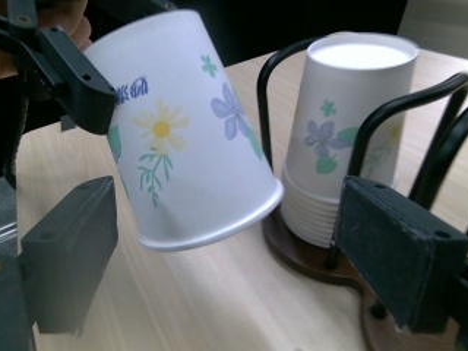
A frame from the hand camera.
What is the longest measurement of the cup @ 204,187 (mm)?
84
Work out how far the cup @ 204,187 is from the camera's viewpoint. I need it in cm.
11.8
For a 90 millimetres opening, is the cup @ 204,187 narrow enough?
Yes
